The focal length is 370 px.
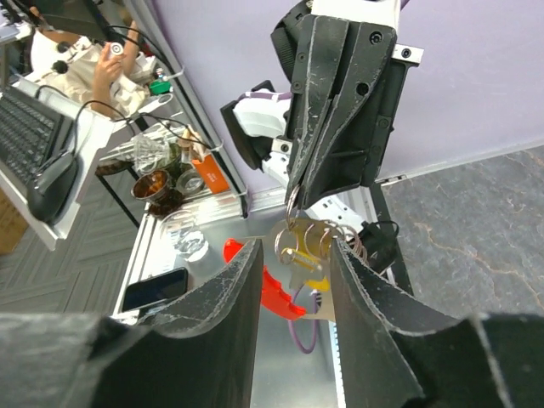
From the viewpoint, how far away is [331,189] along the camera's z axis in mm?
220

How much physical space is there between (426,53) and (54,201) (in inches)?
26.18

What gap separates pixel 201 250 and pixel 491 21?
73.0 cm

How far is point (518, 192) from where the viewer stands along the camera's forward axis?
67.7 centimetres

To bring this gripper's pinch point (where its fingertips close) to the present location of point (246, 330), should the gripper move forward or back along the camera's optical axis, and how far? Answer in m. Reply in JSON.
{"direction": "back", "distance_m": 0.046}

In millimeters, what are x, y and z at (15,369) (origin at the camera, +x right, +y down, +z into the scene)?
(-22, 14, 33)

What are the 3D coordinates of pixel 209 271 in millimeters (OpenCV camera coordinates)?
(-133, 146, 804)

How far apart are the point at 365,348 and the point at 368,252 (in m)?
0.49

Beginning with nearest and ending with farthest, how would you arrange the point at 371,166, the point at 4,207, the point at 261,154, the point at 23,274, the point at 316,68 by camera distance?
the point at 316,68, the point at 371,166, the point at 261,154, the point at 23,274, the point at 4,207

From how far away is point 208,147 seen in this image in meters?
0.79

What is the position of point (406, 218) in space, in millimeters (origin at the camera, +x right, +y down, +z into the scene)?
(275, 29, 726)

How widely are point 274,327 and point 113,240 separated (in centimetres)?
189.8

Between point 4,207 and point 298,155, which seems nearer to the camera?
point 298,155

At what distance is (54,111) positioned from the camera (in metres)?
0.58

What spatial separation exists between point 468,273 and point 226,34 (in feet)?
1.94

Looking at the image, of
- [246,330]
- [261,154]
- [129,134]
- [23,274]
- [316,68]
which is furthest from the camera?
[23,274]

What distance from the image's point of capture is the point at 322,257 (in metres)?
0.19

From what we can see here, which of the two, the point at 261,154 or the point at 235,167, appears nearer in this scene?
the point at 261,154

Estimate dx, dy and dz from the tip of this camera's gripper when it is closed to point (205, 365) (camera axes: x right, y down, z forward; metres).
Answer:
(-0.021, 0.008, -0.089)

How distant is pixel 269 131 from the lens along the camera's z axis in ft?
1.66

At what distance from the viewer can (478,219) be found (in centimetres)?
66.8

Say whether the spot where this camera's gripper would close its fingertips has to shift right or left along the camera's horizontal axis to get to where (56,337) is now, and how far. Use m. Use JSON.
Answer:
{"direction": "left", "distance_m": 0.030}

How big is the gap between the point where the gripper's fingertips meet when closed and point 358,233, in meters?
0.42

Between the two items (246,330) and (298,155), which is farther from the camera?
(298,155)

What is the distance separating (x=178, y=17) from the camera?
24.57 inches

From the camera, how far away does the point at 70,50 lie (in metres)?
1.14

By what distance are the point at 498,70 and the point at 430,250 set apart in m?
0.38
